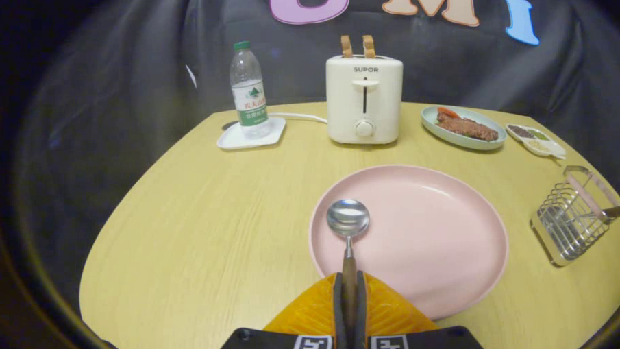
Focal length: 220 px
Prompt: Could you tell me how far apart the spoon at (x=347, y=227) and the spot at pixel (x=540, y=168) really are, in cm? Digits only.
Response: 45.4

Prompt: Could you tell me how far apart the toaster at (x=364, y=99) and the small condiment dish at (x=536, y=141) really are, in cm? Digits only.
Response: 47.8

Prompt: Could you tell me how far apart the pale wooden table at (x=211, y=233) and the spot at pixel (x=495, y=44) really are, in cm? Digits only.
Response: 99.2

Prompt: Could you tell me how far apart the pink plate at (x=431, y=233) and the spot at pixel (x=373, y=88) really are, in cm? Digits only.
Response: 25.5

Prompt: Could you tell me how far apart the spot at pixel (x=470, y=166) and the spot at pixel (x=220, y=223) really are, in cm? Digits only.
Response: 41.1

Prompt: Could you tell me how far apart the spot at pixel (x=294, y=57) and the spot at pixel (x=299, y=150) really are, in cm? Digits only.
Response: 47.9

